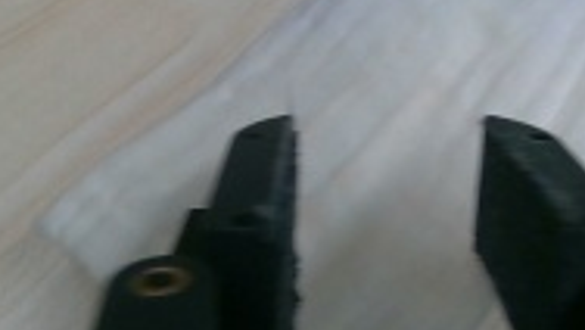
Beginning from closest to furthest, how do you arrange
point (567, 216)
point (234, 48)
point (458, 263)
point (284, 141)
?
point (567, 216) < point (284, 141) < point (458, 263) < point (234, 48)

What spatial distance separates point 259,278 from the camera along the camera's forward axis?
0.076m

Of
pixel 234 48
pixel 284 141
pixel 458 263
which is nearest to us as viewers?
pixel 284 141

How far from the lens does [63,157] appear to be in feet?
0.464

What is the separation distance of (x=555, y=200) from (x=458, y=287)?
0.057m

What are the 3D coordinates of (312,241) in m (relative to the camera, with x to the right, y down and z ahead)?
(0.004, 0.015, 0.134)

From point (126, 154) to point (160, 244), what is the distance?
0.83 inches

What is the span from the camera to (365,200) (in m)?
0.137

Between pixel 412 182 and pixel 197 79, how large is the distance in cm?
5.2

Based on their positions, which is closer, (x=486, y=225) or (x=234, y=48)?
(x=486, y=225)

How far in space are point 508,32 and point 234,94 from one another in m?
0.065

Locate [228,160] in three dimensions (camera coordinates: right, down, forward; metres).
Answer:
(-0.008, -0.001, 0.091)

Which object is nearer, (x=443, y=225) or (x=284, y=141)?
(x=284, y=141)

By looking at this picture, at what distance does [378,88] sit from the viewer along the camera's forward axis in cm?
14.7

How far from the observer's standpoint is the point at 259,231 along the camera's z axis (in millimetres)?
75

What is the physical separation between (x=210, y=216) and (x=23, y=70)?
9.1 centimetres

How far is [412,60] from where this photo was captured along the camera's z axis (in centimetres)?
15.0

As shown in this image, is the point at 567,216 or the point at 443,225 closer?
the point at 567,216

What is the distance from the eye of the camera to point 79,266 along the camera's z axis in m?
0.132

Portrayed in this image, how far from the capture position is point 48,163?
141mm

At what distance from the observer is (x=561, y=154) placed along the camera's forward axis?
8.8 centimetres

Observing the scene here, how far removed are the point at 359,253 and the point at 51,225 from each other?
0.061 meters

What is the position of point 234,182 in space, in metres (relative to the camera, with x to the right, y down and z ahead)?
(-0.007, 0.002, 0.085)
